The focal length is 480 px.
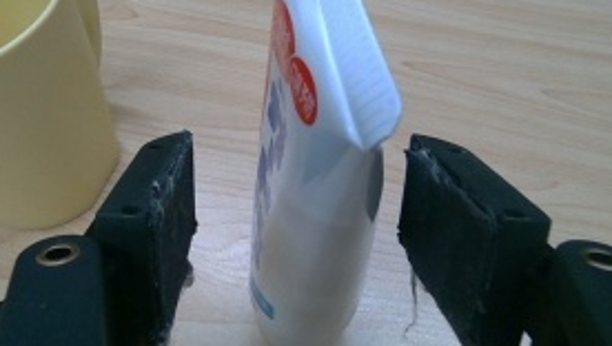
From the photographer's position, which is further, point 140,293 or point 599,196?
point 599,196

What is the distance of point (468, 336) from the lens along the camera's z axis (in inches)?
3.28

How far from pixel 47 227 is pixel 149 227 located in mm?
171

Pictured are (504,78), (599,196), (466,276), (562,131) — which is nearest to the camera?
(466,276)

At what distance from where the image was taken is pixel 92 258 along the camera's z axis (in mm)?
64

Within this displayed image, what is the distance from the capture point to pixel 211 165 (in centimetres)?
23.7

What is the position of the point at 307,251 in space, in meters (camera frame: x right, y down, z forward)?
(0.000, 0.017, 0.104)

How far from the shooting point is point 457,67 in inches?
11.08

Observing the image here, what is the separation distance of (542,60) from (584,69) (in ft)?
0.073

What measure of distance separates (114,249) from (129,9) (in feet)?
0.914

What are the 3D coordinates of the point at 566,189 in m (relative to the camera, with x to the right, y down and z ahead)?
(0.121, 0.007, 0.237)

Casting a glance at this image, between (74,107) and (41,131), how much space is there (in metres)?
0.016

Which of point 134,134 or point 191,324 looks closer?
point 191,324

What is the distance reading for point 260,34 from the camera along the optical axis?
0.967 feet

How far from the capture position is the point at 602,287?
66mm

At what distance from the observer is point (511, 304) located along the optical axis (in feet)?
0.263

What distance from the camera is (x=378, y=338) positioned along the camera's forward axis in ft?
0.637

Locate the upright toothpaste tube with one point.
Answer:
[315, 165]
